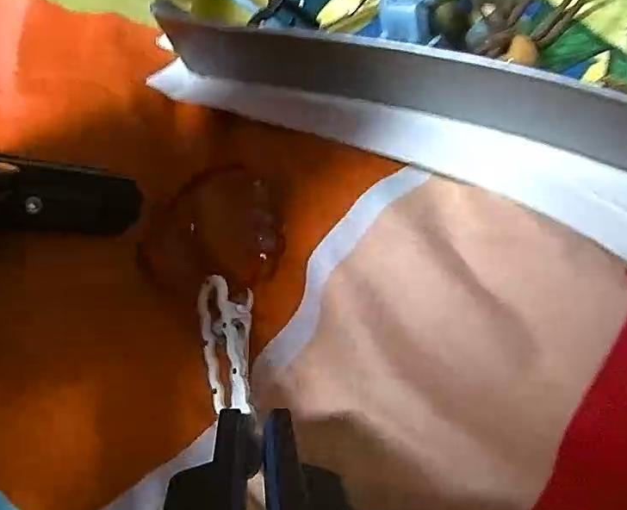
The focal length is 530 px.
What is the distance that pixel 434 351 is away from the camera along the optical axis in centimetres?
12.7

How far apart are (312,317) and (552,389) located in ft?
0.214

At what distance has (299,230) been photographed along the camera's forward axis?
15.6 centimetres

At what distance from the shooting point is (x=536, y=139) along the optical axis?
0.448 feet

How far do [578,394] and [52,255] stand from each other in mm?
150

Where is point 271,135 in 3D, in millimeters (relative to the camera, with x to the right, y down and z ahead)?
(-14, -41, 180)

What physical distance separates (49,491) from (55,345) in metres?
0.045

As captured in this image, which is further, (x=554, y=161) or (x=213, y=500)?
(x=554, y=161)

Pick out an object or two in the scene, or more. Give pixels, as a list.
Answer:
- white beaded bracelet (225, 328)
- thin red cord bracelet (251, 233)

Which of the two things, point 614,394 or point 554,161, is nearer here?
point 614,394

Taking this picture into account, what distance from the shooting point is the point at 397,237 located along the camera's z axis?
14.4 cm

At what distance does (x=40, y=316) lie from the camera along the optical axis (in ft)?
0.435

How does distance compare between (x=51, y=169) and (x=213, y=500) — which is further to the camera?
(x=51, y=169)

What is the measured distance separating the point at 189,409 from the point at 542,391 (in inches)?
3.55

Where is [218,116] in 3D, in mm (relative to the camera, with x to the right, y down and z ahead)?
(-35, -53, 194)

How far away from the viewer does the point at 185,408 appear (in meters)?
0.133

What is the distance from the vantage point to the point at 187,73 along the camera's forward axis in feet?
0.662

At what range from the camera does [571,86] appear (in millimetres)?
111
